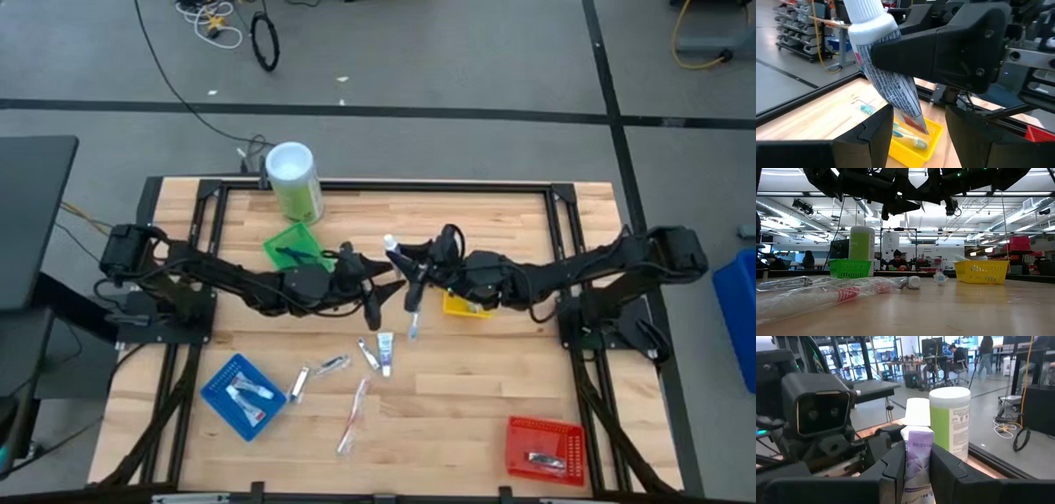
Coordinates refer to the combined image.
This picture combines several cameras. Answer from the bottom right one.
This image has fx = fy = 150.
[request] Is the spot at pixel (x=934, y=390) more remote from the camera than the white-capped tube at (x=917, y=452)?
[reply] yep
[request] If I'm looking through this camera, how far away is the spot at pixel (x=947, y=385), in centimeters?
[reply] 424.7
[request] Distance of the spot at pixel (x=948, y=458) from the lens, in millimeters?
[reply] 77
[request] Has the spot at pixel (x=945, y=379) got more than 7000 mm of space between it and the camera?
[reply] nope
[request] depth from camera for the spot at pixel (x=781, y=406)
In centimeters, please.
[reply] 16.2
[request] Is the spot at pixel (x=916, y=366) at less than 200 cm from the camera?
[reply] nope
